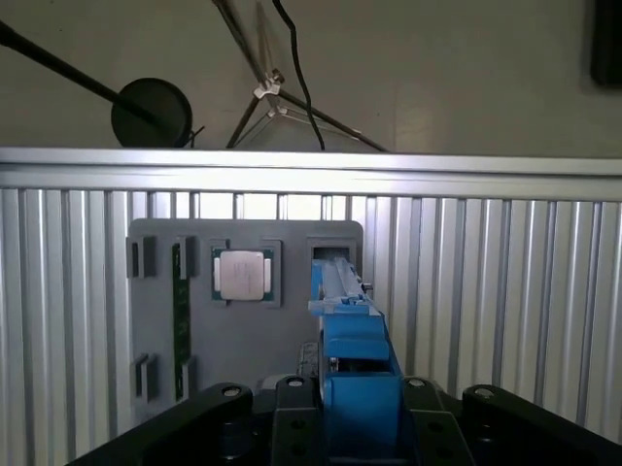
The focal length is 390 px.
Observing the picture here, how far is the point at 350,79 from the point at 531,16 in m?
0.558

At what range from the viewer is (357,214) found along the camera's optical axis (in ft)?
1.120

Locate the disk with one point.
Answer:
(308, 360)

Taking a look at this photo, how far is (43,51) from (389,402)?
2.801 ft

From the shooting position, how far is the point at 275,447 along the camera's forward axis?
0.081m

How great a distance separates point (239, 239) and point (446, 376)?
0.729 feet

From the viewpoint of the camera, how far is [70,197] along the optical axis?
0.344 metres

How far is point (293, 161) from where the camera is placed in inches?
13.28

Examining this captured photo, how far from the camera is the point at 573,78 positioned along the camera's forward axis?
1.107 meters

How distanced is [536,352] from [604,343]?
61mm

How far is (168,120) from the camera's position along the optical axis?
1.077 meters

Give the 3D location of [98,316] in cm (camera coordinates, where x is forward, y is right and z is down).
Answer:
(34.7, -19.3, 7.1)

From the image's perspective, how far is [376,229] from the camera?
13.45 inches

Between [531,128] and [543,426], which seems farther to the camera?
[531,128]

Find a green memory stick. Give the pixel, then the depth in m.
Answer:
(180, 321), 0.328 m

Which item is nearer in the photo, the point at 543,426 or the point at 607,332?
the point at 543,426

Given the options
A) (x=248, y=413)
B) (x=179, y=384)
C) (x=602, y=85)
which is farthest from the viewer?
(x=602, y=85)

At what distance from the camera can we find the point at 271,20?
1113mm

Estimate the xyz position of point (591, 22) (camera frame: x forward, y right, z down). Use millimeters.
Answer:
(1103, 812, -625)

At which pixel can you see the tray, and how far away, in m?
[244,360], 0.340 m
